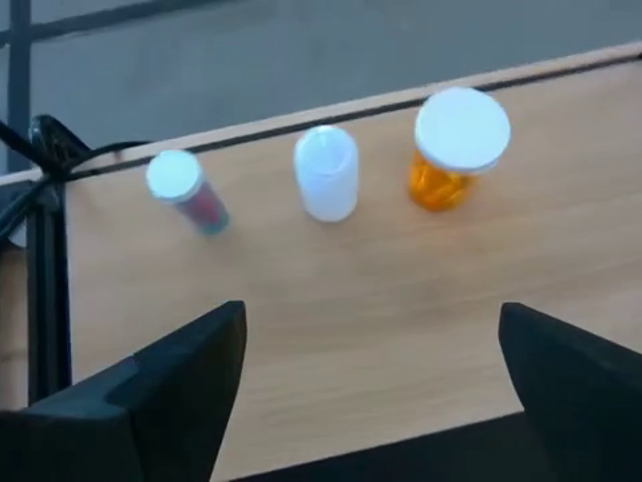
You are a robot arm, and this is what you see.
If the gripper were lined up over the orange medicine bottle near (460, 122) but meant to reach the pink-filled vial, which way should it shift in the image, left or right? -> left
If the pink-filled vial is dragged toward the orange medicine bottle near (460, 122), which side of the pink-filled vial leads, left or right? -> right
